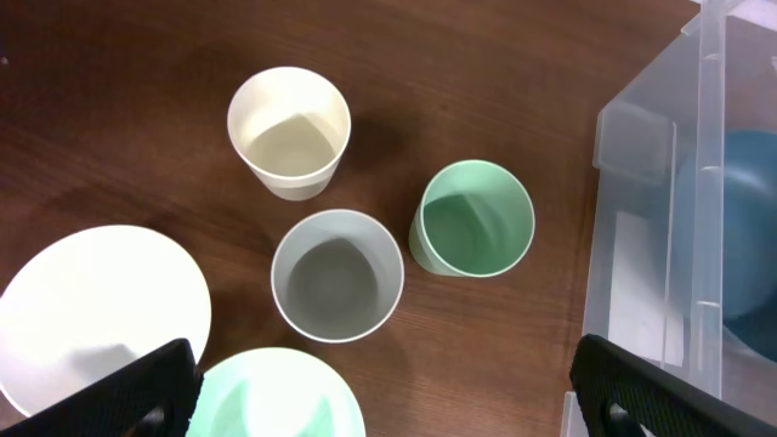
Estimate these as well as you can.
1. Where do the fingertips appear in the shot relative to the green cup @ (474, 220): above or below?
The fingertips appear below the green cup @ (474, 220) in the shot.
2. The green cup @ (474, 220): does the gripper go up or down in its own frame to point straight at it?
In the gripper's own frame, pointing straight at the green cup @ (474, 220) requires the gripper to move down.
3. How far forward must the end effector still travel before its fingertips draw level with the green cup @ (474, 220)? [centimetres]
Around 22.1cm to go.
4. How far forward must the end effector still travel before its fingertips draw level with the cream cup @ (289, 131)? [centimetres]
Around 24.5cm to go.
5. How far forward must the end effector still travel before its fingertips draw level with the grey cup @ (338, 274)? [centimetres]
Around 18.7cm to go.
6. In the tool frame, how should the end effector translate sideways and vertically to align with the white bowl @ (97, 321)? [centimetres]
Aligning the claw with the white bowl @ (97, 321) in gripper coordinates takes 20.3cm to the left and 11.1cm down.
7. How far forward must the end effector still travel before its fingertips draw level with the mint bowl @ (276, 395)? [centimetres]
Around 12.5cm to go.
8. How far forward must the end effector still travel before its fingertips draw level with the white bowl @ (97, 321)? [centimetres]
Around 14.2cm to go.
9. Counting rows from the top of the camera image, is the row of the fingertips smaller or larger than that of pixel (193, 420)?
The row number is smaller for the fingertips.
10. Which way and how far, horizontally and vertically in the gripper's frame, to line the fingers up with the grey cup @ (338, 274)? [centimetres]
The in-plane displacement from the gripper axis to the grey cup @ (338, 274) amounts to 4.0cm to the left and 10.2cm down.
